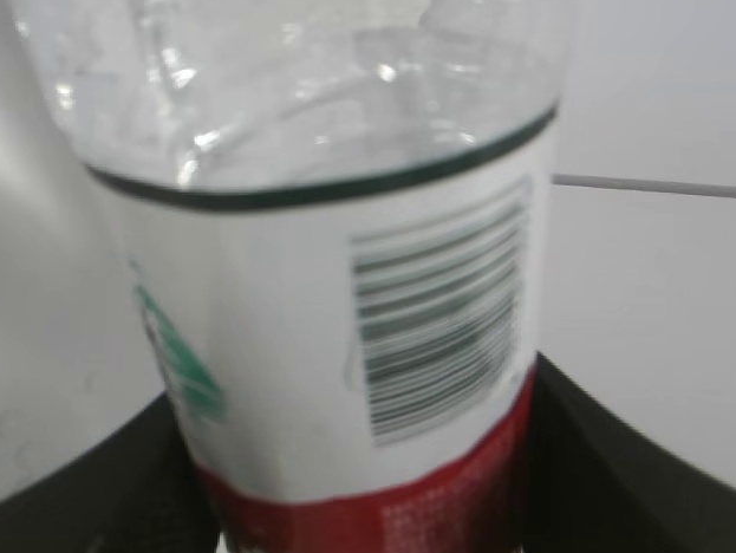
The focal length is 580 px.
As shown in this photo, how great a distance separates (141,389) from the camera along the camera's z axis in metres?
0.223

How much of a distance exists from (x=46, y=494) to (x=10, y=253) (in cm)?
12.1

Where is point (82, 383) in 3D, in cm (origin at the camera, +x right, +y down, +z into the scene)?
(-9.5, 3.5, 19.7)

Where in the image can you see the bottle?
(337, 266)

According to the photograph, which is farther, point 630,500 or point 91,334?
point 91,334

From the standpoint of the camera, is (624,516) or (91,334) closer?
(624,516)

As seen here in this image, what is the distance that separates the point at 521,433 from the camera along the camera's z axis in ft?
0.324

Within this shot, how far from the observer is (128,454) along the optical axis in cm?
8.0

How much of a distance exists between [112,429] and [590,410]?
17.8cm

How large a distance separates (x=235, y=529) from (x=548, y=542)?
4.7 cm

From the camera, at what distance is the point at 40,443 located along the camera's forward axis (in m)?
0.183

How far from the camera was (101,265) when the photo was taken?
0.200 meters

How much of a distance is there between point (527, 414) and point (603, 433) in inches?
0.61

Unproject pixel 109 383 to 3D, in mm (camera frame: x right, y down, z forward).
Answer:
(-91, 37, 208)

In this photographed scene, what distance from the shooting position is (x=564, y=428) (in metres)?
0.085

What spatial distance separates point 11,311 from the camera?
17.0 cm

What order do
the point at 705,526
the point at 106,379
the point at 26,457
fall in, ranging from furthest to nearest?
the point at 106,379 > the point at 26,457 > the point at 705,526

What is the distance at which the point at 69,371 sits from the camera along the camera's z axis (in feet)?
0.627
